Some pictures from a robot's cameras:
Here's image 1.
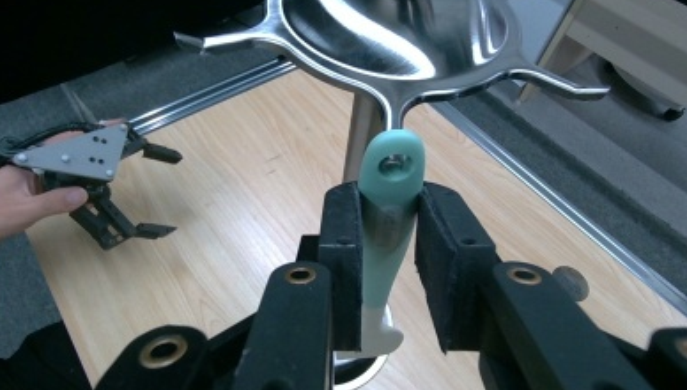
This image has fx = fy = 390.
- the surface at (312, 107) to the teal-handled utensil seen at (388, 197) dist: 56.3 centimetres
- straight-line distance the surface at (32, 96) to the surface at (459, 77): 180.4 centimetres
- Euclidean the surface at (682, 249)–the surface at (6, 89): 230.4 centimetres
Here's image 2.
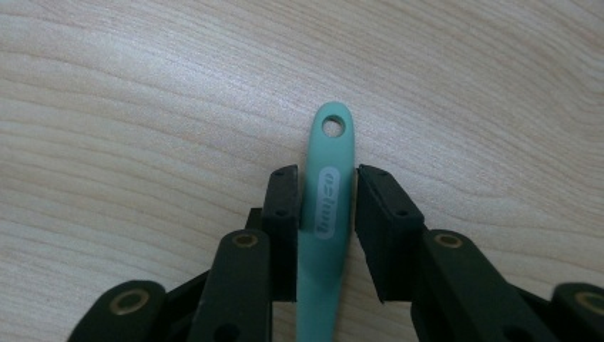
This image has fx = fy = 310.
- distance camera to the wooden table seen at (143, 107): 11.2 centimetres
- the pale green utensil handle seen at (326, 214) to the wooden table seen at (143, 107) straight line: 7.8 centimetres
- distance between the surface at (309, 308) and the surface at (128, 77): 10.1 centimetres
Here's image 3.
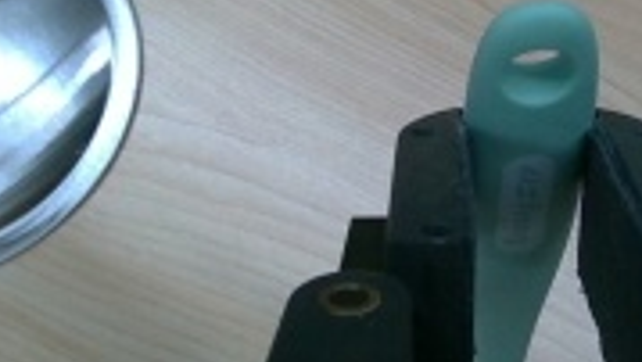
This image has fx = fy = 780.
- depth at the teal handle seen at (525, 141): 10.0 centimetres
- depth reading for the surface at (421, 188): 8.6 centimetres
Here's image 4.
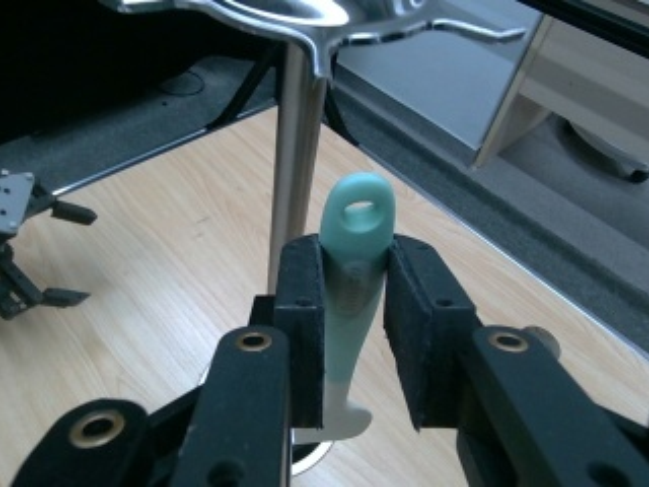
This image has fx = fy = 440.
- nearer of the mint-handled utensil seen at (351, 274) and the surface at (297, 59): the mint-handled utensil seen at (351, 274)
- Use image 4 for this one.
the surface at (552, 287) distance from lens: 136.6 centimetres
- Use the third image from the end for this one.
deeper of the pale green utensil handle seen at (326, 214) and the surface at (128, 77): the surface at (128, 77)
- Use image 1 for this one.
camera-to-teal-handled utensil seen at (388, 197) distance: 10.3 centimetres
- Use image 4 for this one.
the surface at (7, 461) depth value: 37.8 centimetres
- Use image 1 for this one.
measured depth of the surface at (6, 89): 128.6 centimetres
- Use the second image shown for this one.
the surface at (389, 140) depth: 11.3 centimetres
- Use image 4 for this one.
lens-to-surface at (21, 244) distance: 52.4 centimetres
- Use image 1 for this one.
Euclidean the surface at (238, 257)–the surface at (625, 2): 137.6 centimetres
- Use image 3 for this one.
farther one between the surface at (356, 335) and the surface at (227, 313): the surface at (227, 313)
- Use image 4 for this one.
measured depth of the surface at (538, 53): 135.5 centimetres
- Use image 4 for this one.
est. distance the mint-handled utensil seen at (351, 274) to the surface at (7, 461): 43.2 centimetres
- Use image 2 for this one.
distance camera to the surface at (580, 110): 11.2 centimetres
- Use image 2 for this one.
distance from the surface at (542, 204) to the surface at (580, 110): 3.7 centimetres
